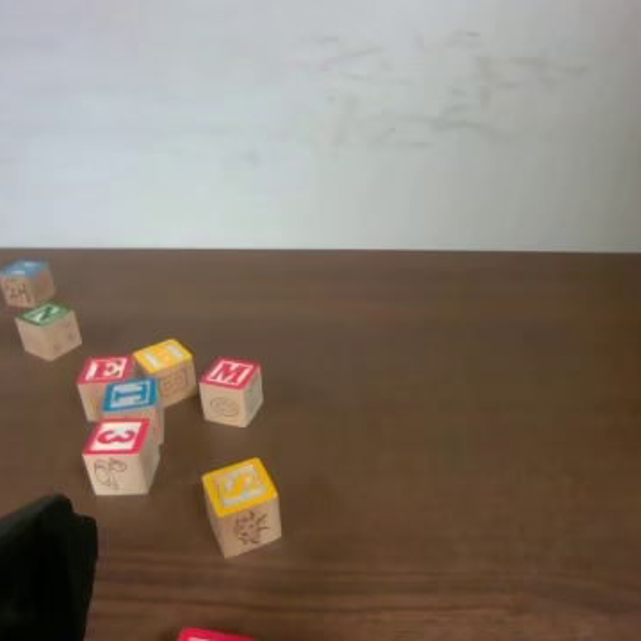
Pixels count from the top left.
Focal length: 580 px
Operator: how far ahead of the gripper tips is the red-lettered block seen at 123,451 along its axis
Report lengths in meters.
Robot: 0.180m.
Operator: how far ahead of the gripper tips is the yellow block seen at 237,486 along its axis
Report lengths in meters.
Robot: 0.156m.
Operator: Test item: indicate whether the yellow block seen at 237,486 is located left or right of the gripper.
Robot: Left.
